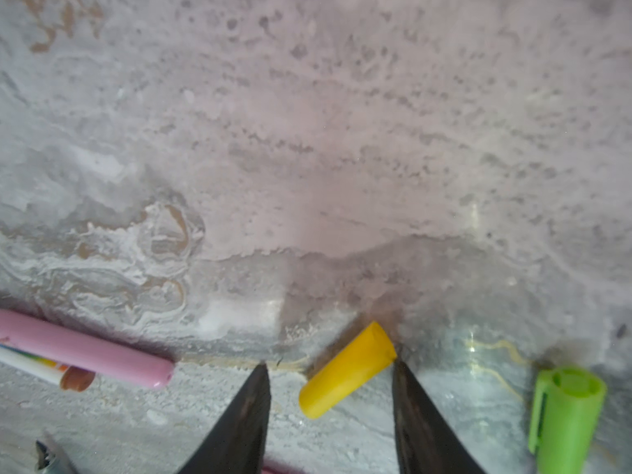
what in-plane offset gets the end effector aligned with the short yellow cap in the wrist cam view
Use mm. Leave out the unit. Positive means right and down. 7, -6
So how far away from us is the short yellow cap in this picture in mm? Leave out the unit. 90
